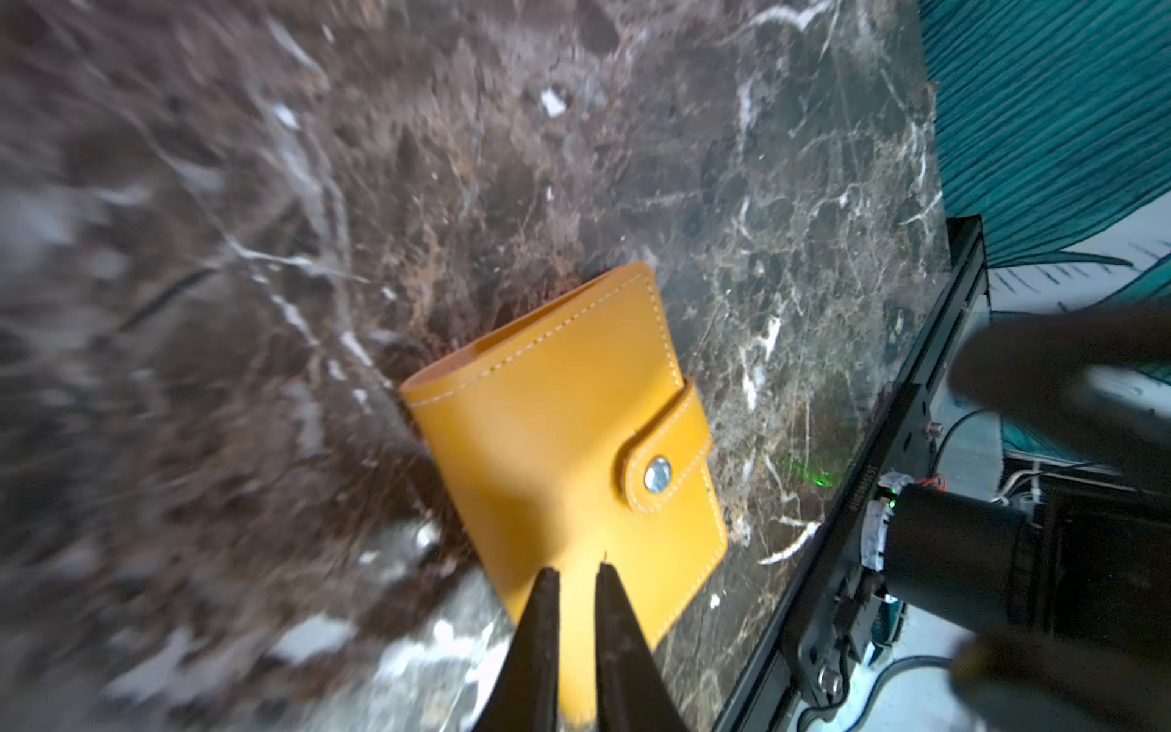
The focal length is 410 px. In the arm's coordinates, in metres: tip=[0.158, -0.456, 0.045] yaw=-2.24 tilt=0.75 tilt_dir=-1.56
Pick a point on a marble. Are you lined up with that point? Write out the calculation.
Marble: at (302, 189)
Where the gripper would land if lowered straight down: (543, 569)
Gap right in the image ≈ -0.048 m
Gap up in the image ≈ 0.083 m
Image right, in the arm's axes = (cos(yaw), sin(yaw)) = (cos(-2.24), sin(-2.24)) = (-0.620, -0.784)
Image up, in the arm's axes = (-sin(yaw), cos(yaw)) = (0.784, -0.620)
Move = gap right * image right + gap up * image up = -0.048 * (-0.620, -0.784) + 0.083 * (0.784, -0.620) = (0.095, -0.014) m
Goal = tip + move = (0.158, -0.456) + (0.095, -0.014) = (0.253, -0.470) m
Distance to move = sqrt(0.095^2 + (-0.014)^2) = 0.096 m
Lined up (within 0.02 m)? 0.096 >= 0.02, so no
